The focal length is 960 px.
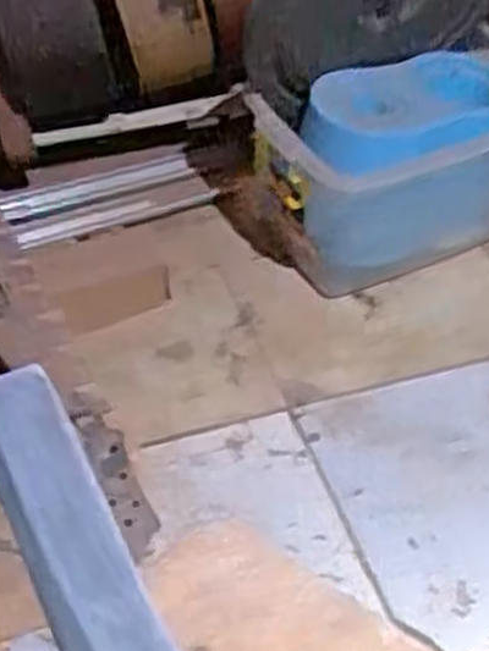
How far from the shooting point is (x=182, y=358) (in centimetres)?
133.4

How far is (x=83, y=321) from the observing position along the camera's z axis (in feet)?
4.39

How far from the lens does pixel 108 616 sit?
396 millimetres

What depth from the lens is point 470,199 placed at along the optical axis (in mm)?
1439

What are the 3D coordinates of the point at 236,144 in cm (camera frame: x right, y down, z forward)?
(-1.2, -28.3, 157.7)

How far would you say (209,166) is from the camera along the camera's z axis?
5.211 ft

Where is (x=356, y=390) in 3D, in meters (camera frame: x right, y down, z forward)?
(0.152, 0.090, 1.301)

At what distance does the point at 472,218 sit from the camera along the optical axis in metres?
1.45

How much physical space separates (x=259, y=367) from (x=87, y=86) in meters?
0.51

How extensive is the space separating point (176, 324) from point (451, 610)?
55.1 cm

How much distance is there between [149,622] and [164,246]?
3.556ft

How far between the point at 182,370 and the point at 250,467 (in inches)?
7.55

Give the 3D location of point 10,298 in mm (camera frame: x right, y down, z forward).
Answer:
(-301, -31, 1255)

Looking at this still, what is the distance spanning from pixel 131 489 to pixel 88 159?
63.3 cm

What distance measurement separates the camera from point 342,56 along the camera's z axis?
1372mm

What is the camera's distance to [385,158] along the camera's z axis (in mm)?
1321

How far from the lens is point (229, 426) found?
48.88 inches
